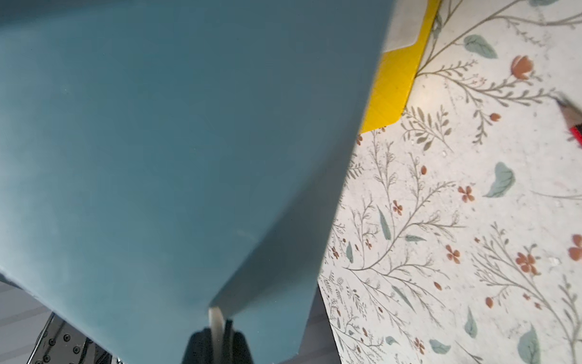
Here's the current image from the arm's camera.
What is the depth value of the point at x=25, y=240? In meters, please. A rough figure will do.
Approximately 0.05 metres.
What distance separates the point at x=365, y=208 from the camera? In meters, please. A rough figure will do.
Maybe 0.39 metres.
distance from camera to the point at x=66, y=352? In meters, please. A rough figure will do.
0.27 metres, roughly.
the point at x=508, y=282 or the point at x=32, y=263 nearer to camera
The point at x=32, y=263, I think.
How far off is the point at x=508, y=282 from the point at x=211, y=330? In meters, please. A rough figure will do.
Around 0.23 metres.
